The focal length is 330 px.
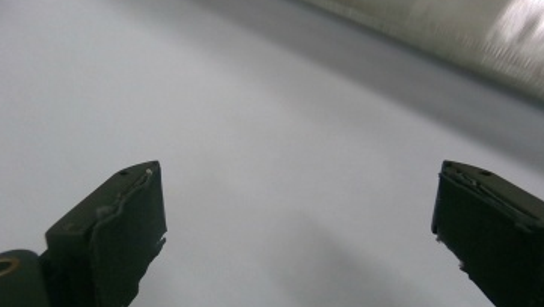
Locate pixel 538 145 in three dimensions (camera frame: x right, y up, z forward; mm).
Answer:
(136, 4, 166)

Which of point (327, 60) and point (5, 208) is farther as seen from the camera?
point (327, 60)

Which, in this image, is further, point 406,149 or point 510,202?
point 406,149

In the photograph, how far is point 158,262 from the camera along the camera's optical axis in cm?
14.0

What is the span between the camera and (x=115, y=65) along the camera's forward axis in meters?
0.211

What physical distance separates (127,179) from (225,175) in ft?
0.273

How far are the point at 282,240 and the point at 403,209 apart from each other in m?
0.057

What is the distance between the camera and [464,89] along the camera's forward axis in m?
0.188

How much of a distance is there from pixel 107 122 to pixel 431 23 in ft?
0.707

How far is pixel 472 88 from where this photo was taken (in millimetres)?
189

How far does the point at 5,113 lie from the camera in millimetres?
193

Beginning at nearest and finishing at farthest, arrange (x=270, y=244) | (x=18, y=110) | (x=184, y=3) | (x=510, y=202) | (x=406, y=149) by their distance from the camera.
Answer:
1. (x=510, y=202)
2. (x=270, y=244)
3. (x=406, y=149)
4. (x=18, y=110)
5. (x=184, y=3)

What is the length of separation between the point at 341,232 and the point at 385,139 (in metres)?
0.058

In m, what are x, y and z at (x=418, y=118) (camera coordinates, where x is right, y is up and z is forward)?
(0.079, 0.019, 0.178)

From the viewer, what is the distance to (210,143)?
6.86 inches

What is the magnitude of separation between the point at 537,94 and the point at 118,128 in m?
0.234

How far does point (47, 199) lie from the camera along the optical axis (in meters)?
0.160

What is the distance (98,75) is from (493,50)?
0.248 meters

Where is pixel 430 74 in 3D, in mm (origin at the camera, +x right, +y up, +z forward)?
(94, 47, 195)

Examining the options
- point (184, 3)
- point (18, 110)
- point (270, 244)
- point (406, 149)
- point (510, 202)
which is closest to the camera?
point (510, 202)

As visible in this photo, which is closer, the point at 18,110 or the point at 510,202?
the point at 510,202

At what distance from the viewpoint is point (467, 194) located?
80 mm

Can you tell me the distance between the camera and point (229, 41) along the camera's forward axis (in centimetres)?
22.0
